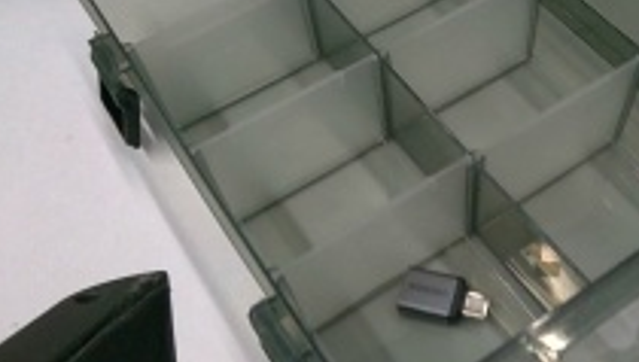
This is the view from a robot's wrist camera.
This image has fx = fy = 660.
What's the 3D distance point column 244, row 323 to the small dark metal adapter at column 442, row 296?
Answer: 0.06 metres
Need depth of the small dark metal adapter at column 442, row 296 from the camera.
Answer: 0.19 metres
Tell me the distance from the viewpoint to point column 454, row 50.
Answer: 0.22 metres
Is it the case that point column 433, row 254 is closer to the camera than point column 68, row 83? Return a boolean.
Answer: true
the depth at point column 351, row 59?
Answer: 0.23 metres
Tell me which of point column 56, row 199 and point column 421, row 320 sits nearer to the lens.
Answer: point column 421, row 320
